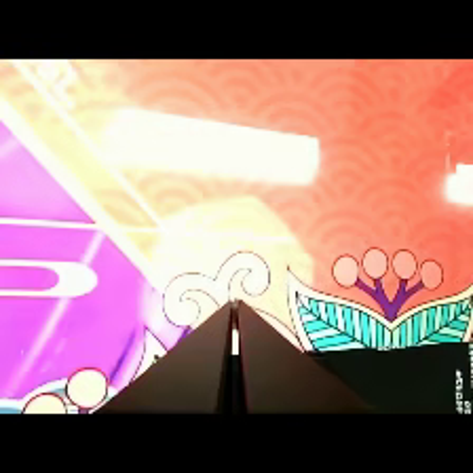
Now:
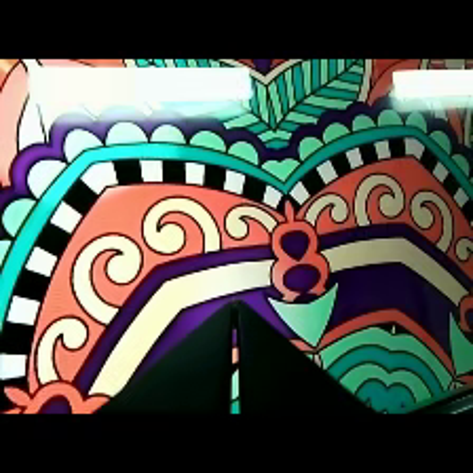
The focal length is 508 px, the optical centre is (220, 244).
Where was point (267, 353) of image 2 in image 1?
on the gripper
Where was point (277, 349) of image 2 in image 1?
on the gripper
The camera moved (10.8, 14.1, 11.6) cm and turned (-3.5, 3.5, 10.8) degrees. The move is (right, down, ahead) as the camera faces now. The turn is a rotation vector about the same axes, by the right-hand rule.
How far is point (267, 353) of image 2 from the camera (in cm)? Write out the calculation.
Same point in image 1: it moves with the camera, so can't triangulate
Estimated depth ≈ 13.3 cm
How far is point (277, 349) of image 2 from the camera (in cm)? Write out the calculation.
Same point in image 1: it moves with the camera, so can't triangulate
Estimated depth ≈ 13.3 cm
